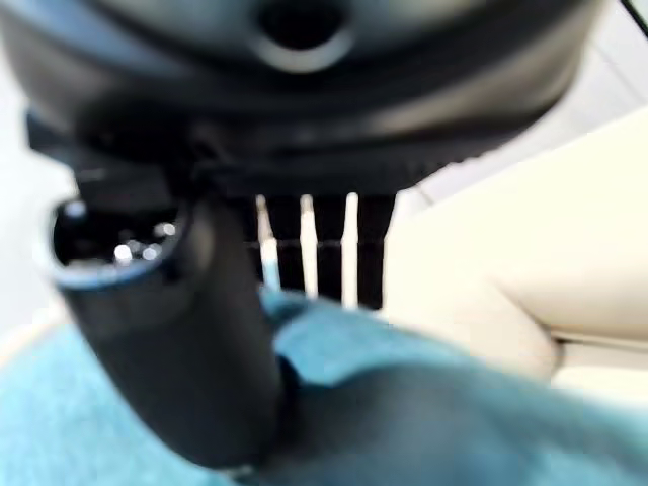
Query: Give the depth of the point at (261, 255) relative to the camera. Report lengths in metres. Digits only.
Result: 0.126
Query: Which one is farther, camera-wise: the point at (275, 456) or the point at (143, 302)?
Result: point at (275, 456)
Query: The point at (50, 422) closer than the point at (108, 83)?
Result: No
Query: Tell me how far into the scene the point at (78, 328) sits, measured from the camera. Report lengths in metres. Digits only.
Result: 0.060
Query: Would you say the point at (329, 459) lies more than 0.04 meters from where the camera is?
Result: Yes
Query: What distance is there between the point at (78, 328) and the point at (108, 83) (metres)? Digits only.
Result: 0.046
